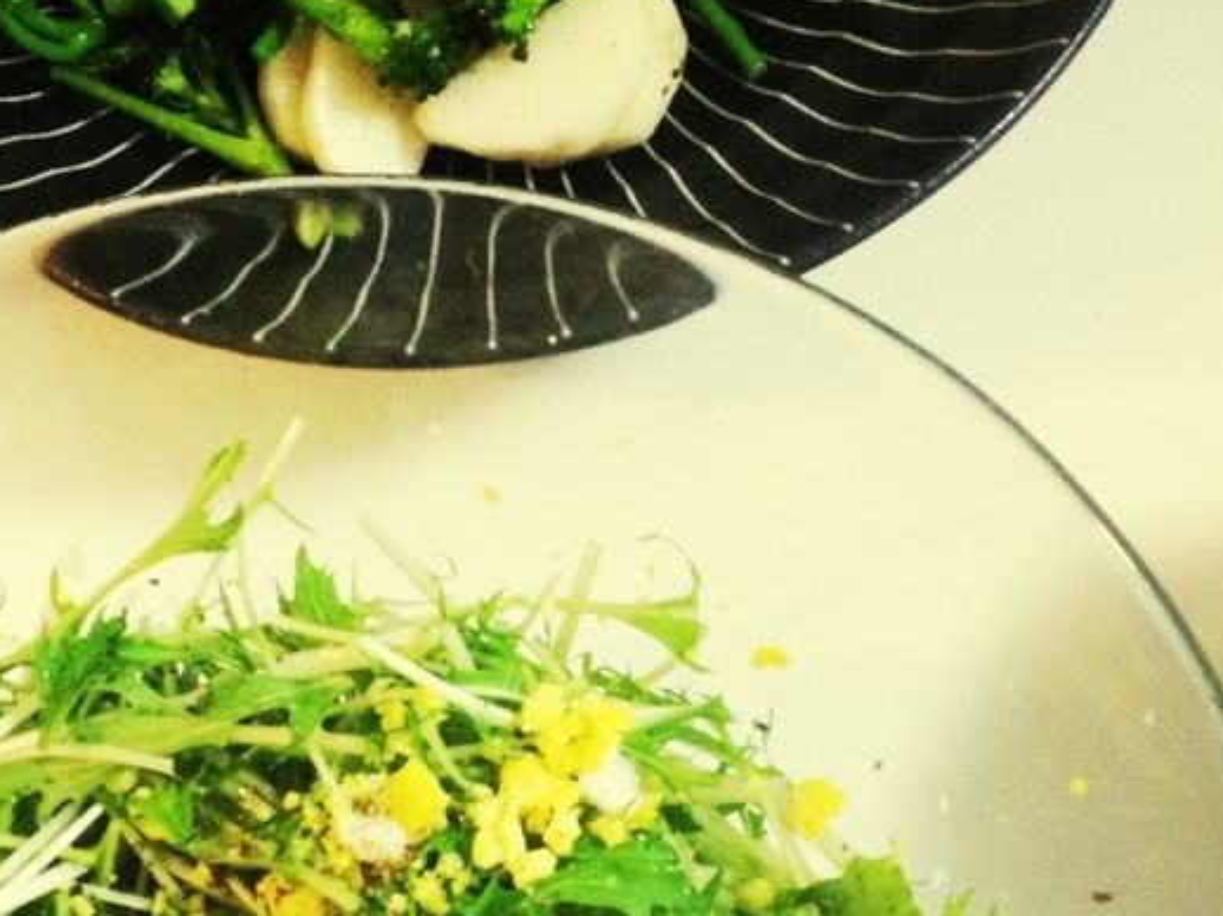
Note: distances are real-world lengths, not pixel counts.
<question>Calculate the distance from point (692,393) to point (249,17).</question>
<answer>Approx. 11.0 centimeters.</answer>
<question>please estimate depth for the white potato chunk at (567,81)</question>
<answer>Approx. 50.9 centimeters.</answer>
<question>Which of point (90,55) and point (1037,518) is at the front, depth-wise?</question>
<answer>Point (1037,518).</answer>
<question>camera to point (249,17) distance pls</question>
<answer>Approx. 54.0 centimeters.</answer>
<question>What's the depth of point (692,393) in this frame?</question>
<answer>Approx. 48.0 centimeters.</answer>
